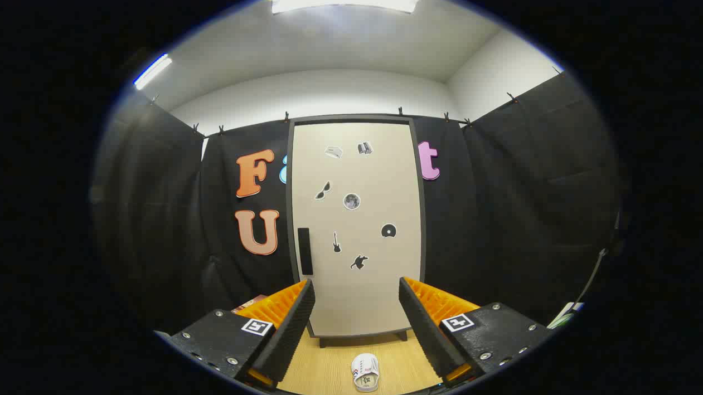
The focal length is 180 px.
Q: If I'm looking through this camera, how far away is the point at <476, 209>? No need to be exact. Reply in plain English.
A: The camera is 1.04 m from the point at <476, 209>.
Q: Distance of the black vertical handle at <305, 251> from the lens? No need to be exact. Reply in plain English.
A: Somewhere near 0.43 m.
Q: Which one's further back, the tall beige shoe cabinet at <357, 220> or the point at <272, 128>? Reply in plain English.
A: I'd go with the point at <272, 128>.
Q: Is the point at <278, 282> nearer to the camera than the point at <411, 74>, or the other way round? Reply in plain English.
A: Going with the point at <278, 282>.
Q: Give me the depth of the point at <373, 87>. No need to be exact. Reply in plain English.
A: About 1.57 m from the camera.
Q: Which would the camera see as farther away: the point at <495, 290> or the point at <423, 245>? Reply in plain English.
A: My answer is the point at <495, 290>.
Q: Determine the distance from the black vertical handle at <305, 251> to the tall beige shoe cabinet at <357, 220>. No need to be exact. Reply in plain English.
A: Just about 0.16 m.
